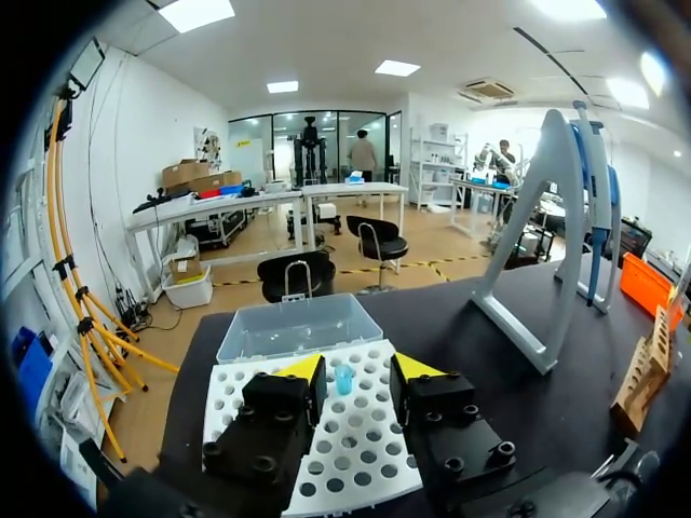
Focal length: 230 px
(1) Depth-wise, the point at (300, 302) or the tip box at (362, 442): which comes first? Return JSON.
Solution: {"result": "tip box at (362, 442)"}
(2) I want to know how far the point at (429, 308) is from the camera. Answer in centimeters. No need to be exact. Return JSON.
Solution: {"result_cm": 30}
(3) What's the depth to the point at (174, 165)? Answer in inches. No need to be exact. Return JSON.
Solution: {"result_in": 71}
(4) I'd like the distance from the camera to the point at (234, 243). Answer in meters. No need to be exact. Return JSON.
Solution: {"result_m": 2.75}
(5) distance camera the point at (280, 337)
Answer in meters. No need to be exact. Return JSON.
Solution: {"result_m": 0.22}
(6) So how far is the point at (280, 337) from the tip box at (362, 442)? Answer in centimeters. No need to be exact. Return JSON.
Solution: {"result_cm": 16}
